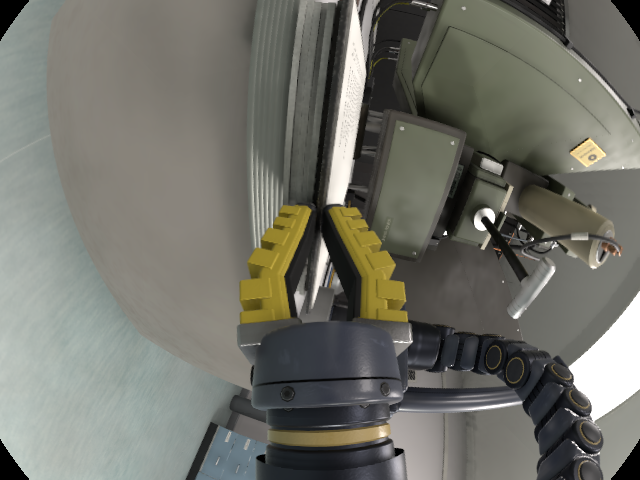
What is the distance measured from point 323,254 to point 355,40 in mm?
154

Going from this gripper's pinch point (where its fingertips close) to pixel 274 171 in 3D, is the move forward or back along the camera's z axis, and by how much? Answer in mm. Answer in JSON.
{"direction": "forward", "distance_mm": 21}

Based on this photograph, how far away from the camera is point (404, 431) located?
1917mm

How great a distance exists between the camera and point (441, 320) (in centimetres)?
58.2

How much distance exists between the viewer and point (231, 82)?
147 mm

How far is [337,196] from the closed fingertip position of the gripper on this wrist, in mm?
86

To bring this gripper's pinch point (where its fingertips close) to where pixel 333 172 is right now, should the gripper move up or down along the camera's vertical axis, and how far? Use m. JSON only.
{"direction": "up", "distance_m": 0.037}

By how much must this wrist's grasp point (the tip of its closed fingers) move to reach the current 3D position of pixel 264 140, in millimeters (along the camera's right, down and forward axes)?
(-35, -61, 10)

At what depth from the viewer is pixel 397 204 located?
393 mm

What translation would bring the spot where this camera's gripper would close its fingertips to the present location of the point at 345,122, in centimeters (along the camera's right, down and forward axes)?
(1.7, -7.5, 1.4)

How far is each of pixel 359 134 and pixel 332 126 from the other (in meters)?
0.28

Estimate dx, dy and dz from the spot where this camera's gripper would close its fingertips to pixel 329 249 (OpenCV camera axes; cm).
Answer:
(0.5, 0.8, -0.1)

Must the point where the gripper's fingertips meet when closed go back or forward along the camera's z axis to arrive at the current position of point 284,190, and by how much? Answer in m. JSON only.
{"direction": "forward", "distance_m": 0.018}

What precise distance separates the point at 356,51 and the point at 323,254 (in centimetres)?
15.3

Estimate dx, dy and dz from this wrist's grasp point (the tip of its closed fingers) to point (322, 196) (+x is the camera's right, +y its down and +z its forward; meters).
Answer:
(0.002, -0.020, -0.004)

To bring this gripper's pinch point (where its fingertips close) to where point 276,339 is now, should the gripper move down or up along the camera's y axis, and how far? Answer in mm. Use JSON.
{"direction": "down", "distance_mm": 31}

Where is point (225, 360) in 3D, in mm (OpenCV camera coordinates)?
(-239, 305, 485)

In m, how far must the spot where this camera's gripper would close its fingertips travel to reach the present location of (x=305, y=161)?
0.04

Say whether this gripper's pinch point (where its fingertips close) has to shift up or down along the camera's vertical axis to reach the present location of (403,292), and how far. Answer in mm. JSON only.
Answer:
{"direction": "down", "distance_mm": 23}

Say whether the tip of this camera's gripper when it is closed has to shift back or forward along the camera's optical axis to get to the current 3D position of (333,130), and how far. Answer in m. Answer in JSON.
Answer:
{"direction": "back", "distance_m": 0.021}
